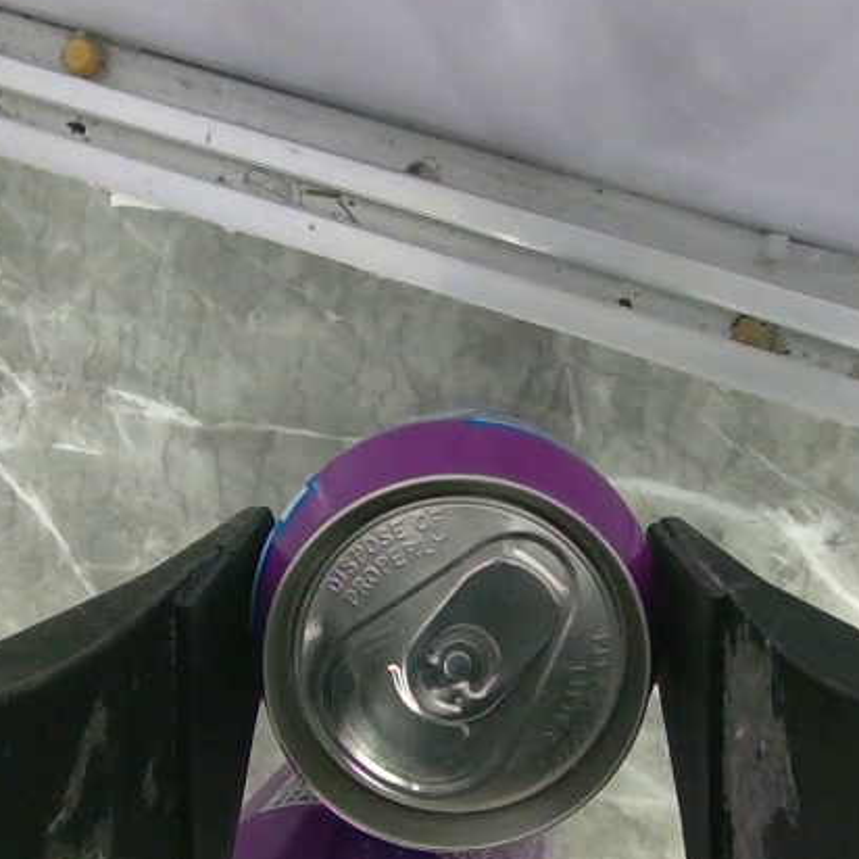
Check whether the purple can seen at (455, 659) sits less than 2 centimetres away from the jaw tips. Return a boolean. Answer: False
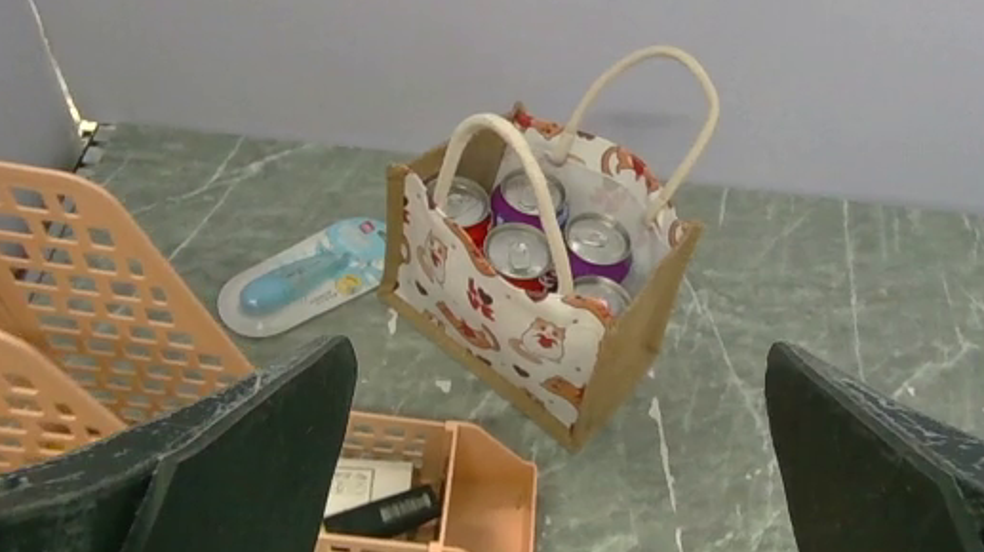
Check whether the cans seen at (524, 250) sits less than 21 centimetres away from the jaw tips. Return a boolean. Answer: False
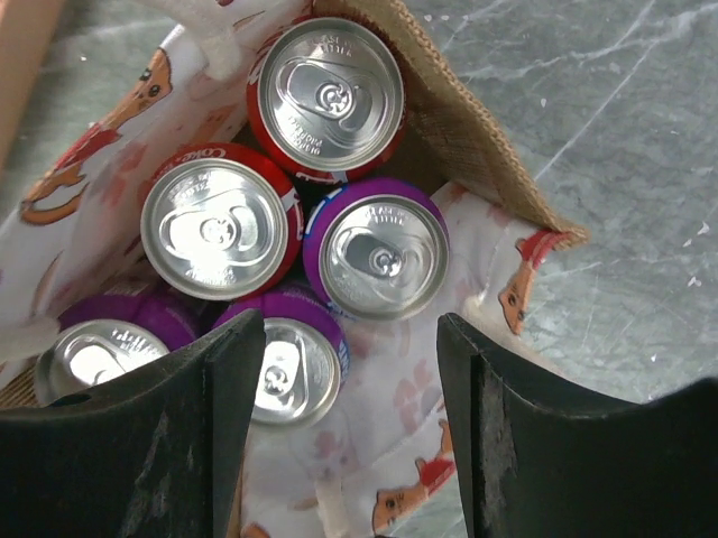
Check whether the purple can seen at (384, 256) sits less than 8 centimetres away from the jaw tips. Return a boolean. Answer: True
